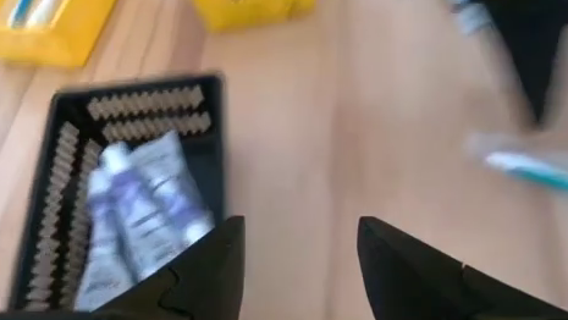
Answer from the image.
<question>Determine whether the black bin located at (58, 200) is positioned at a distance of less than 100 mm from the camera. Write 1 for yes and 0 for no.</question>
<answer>0</answer>
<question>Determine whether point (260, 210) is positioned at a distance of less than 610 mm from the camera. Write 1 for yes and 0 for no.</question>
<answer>1</answer>
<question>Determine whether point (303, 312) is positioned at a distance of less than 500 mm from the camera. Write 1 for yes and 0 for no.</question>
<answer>1</answer>
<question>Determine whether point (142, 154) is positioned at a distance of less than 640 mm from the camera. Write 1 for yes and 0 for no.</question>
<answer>1</answer>
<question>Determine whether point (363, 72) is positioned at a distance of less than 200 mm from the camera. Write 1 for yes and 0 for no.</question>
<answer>0</answer>
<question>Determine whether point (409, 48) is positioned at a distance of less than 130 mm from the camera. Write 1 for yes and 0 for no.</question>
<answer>0</answer>
